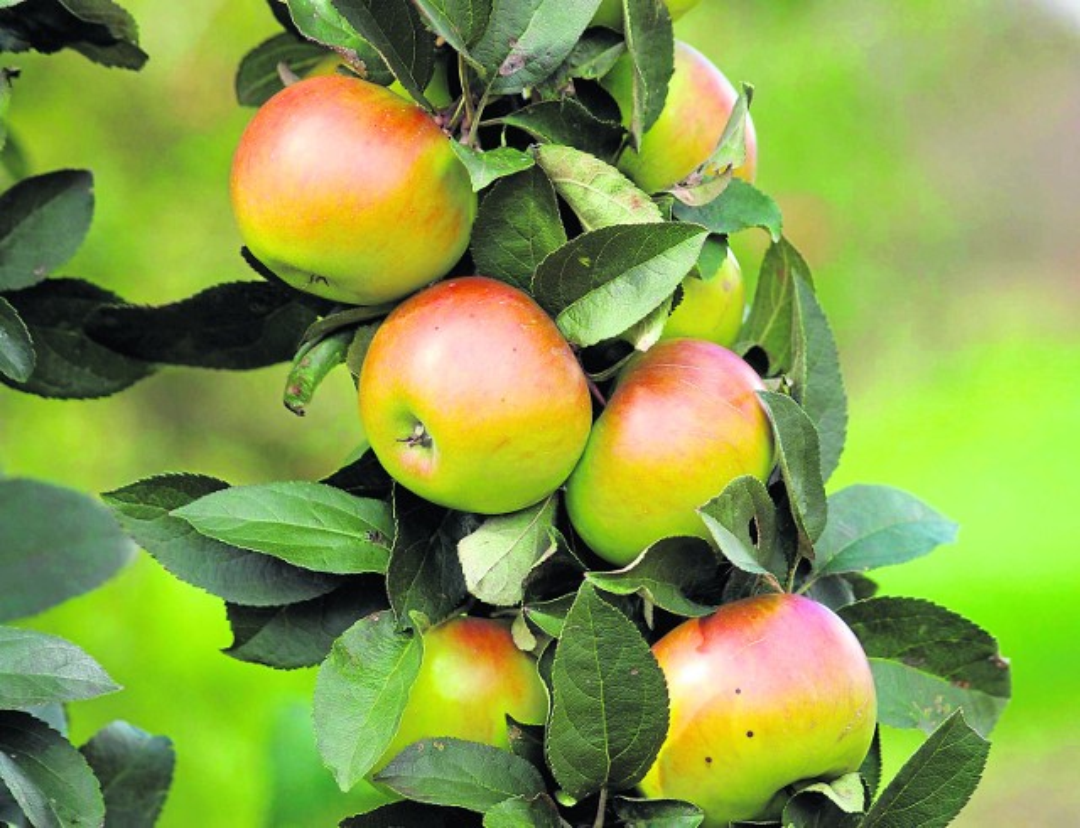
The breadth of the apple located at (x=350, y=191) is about 2.8 in.
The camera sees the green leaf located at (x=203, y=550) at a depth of 23.5 in.
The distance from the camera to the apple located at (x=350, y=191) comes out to 22.3 in.
